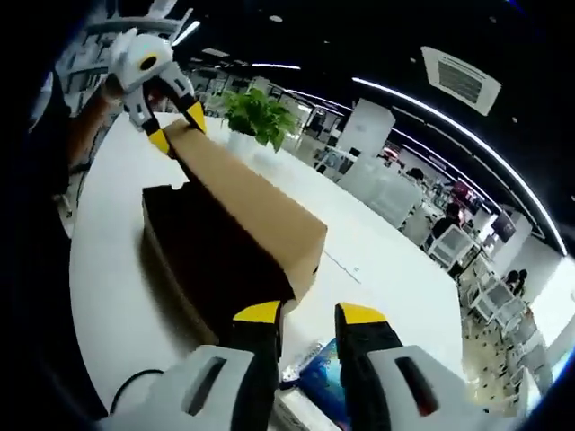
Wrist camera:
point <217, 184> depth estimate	14 cm.
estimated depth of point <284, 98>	548 cm.
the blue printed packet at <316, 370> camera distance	13 cm.
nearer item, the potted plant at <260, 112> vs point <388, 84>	The potted plant at <260, 112>.
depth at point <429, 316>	43 cm.
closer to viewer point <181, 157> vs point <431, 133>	Point <181, 157>.
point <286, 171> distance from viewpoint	91 cm.
